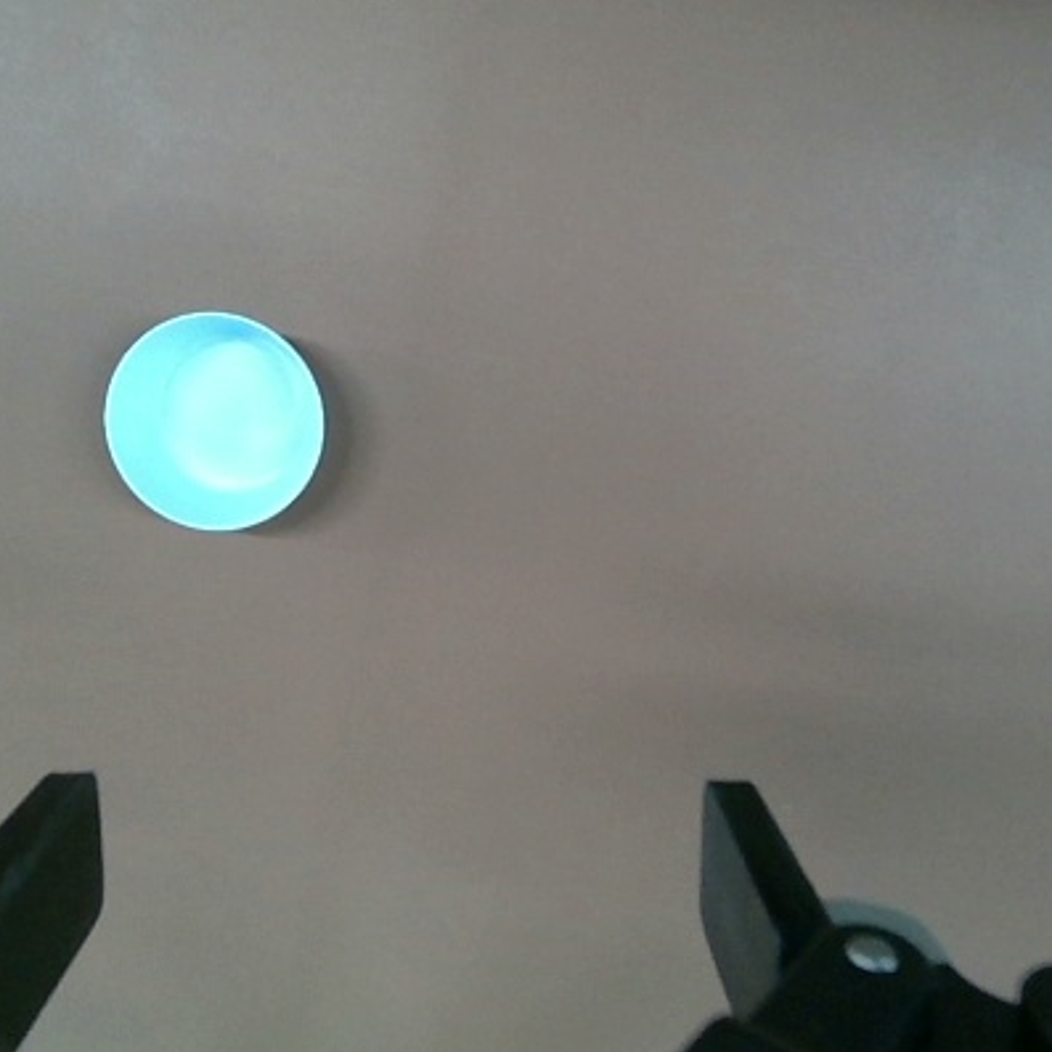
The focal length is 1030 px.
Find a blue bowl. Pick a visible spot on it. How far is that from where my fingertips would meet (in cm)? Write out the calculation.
Where the fingertips would meet: pixel (410, 804), depth ≈ 16.4 cm
Blue bowl: pixel (218, 420), depth ≈ 59.6 cm
Ahead = object depth − fingertip depth = 59.6 − 16.4 = 43.2 cm
Right of the fingertips ≈ -14.0 cm
Down from the fingertips ≈ -6.6 cm
Straight-line distance = √(ahead² + right² + down²) = √(43.2² + (-14.0)² + (-6.6)²) = 45.9 cm
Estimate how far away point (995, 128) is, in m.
0.569
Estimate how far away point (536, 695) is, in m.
0.614
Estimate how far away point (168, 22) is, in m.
0.570
